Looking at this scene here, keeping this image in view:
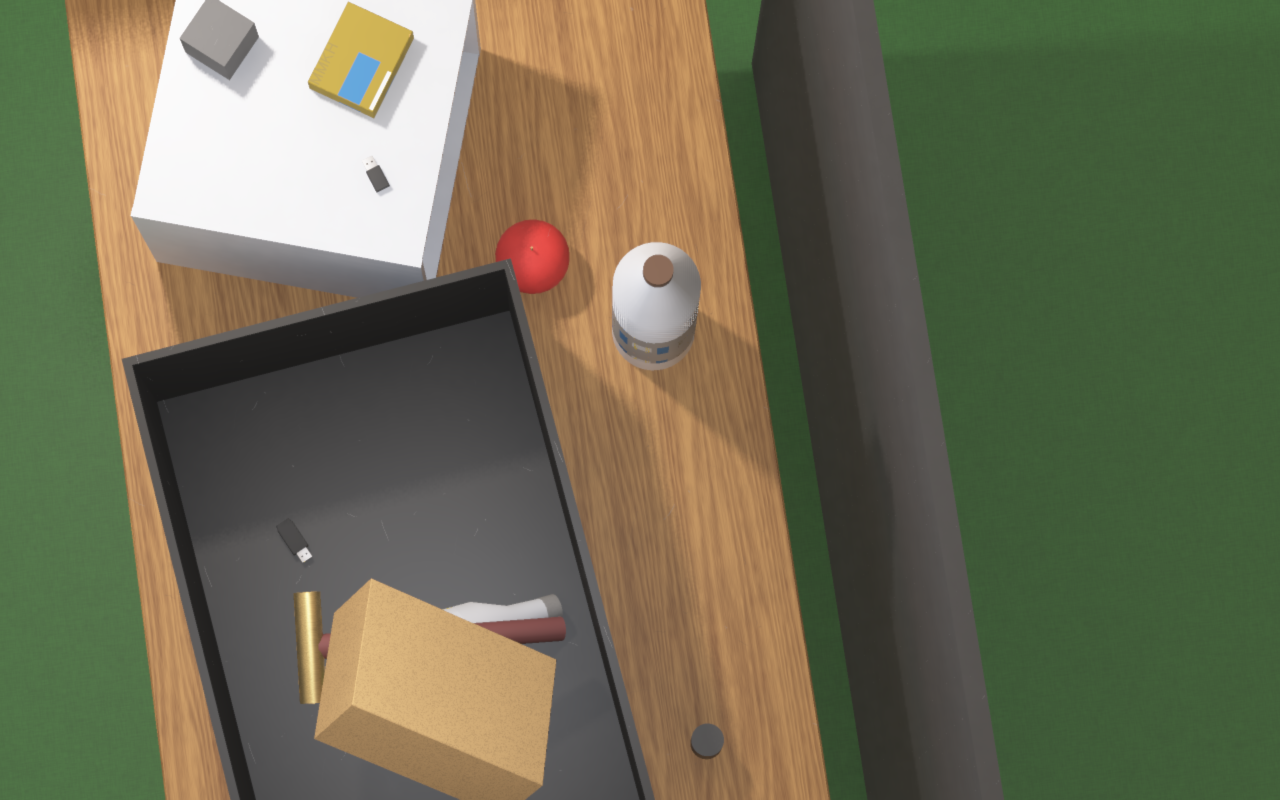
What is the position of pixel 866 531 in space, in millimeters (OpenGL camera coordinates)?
(255, -148, -4253)

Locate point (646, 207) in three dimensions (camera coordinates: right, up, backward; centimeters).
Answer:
(0.7, 20.4, -400.6)

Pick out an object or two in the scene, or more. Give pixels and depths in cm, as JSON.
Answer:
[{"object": "box", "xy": [435, 697], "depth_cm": 364.4}, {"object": "cylinder", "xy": [707, 741], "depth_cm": 386.8}]

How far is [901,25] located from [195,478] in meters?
1.408

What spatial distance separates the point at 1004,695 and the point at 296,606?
4.388 feet

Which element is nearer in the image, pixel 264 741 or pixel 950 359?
pixel 264 741

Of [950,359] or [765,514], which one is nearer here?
[765,514]

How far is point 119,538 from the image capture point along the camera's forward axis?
15.820 ft

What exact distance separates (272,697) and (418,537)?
8.84 inches

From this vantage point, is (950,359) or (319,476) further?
(950,359)

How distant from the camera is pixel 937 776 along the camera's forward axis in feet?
12.638

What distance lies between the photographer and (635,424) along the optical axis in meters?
3.967

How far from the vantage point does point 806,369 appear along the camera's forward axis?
15.619 ft

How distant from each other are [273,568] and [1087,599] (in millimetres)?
1307

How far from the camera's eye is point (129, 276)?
3.987 meters

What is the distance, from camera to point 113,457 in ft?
15.878

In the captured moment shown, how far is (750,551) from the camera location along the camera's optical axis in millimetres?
3945

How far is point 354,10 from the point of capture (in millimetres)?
3780
